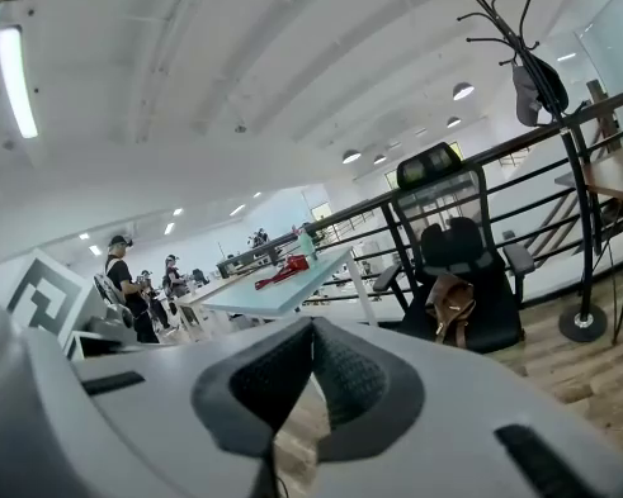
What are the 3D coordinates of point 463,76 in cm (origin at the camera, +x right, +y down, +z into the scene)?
(360.0, -387.3, 263.0)

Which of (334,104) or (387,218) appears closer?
(387,218)

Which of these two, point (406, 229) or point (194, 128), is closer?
point (406, 229)

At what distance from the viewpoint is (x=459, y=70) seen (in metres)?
2.51

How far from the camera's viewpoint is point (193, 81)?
6.146 feet

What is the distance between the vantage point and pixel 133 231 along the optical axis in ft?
15.50

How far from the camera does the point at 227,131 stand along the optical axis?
3.38 metres

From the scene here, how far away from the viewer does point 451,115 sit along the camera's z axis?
3.93 meters

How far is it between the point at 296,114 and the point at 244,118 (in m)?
1.22

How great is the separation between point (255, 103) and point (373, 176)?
4716 mm

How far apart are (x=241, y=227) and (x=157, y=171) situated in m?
3.84

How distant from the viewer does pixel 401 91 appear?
133.09 inches

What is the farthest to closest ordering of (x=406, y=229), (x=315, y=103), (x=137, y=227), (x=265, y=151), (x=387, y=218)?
(x=137, y=227) > (x=265, y=151) > (x=315, y=103) > (x=387, y=218) > (x=406, y=229)

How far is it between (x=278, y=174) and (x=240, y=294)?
396.3 cm

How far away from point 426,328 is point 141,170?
396.9 cm

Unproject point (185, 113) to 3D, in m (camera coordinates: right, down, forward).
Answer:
(-2.168, -2.250, 2.406)

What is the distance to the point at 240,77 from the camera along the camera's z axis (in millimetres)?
2171

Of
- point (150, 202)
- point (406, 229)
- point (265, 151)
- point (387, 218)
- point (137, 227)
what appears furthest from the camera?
point (137, 227)

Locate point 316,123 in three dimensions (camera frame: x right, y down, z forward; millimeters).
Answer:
(130, -3152, 4183)

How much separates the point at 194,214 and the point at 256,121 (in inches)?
142.85

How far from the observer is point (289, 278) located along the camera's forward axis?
4.057ft

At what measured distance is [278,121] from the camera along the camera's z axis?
3.77 m

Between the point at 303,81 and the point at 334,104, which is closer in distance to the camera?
the point at 303,81
